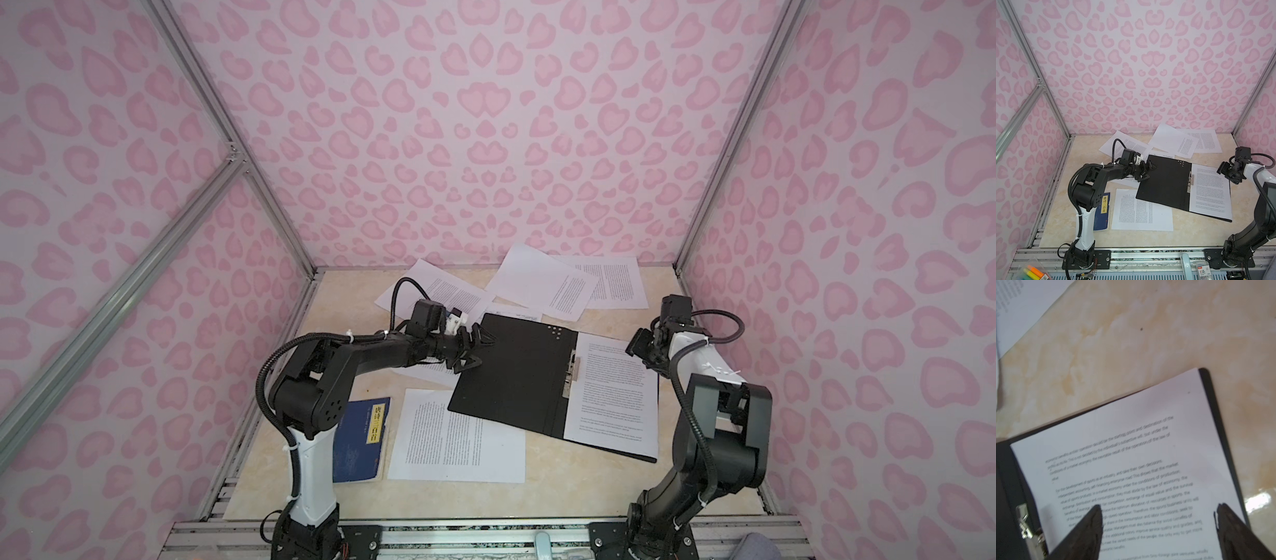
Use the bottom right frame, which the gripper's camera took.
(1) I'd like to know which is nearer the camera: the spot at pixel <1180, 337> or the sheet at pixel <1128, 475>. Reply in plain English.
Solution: Going with the spot at pixel <1180, 337>.
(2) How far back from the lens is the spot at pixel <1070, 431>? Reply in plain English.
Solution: Maybe 18.1 centimetres.
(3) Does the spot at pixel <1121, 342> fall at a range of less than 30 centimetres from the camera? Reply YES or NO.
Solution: YES
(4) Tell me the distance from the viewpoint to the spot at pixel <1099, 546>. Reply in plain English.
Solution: About 8.9 centimetres from the camera.
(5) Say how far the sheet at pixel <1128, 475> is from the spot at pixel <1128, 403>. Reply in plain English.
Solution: The distance is about 6.6 centimetres.
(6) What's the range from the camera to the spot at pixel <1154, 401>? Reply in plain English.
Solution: Looks like 14.7 centimetres.
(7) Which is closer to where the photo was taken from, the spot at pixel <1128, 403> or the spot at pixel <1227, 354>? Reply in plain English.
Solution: Looks like the spot at pixel <1227, 354>.
